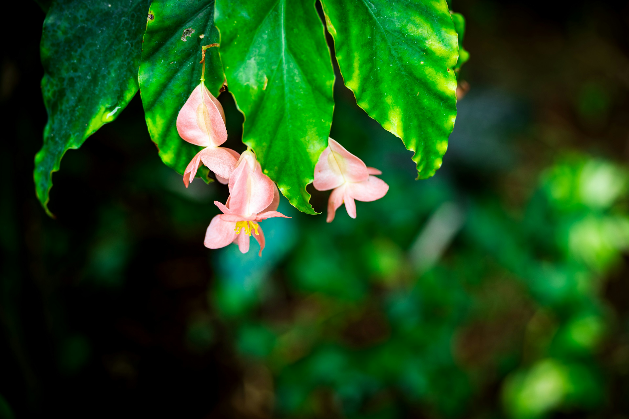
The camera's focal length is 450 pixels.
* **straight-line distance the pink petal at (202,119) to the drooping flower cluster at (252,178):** 3.1 centimetres
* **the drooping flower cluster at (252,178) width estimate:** 9.0 centimetres
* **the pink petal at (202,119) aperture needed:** 2.0 centimetres
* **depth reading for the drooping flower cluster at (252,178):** 19.2 centimetres
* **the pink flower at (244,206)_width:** 3.2 centimetres
